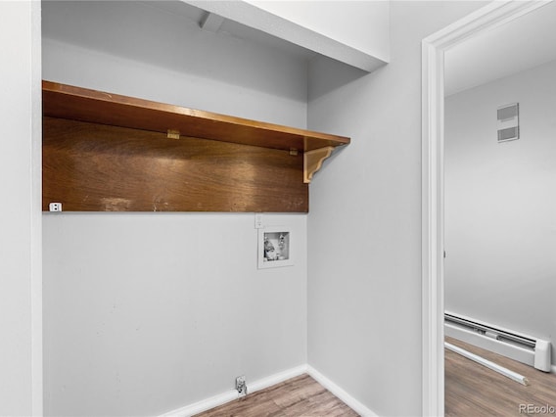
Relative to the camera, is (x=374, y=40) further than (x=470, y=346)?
No

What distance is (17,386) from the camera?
614 mm

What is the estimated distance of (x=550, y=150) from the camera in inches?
81.0

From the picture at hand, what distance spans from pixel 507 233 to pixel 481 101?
105 cm

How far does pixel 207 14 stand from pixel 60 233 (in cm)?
137

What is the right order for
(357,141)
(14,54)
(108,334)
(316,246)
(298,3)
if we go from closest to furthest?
(14,54)
(298,3)
(108,334)
(357,141)
(316,246)

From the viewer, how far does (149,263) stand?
1586 mm

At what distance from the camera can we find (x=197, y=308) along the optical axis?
1.73 m

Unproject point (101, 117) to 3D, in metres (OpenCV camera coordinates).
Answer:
(-0.81, -0.42, 1.33)

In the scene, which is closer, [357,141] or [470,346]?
[357,141]

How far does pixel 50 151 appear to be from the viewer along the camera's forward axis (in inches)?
51.7

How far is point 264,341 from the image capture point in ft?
6.55

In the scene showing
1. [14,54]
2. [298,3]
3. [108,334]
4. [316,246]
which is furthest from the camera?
[316,246]

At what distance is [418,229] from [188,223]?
1.23 m

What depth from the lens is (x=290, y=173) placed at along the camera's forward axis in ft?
6.76

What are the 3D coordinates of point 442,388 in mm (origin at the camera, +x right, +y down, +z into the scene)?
(766, 836, 1398)

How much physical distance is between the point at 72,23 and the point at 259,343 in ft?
6.80

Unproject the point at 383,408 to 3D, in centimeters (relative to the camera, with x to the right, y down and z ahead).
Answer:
(58, 110, 164)

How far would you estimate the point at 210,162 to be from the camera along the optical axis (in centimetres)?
175

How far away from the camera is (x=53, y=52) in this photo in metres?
1.35

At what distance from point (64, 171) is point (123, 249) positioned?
46 centimetres

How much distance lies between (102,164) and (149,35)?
76cm

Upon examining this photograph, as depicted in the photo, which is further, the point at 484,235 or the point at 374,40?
the point at 484,235
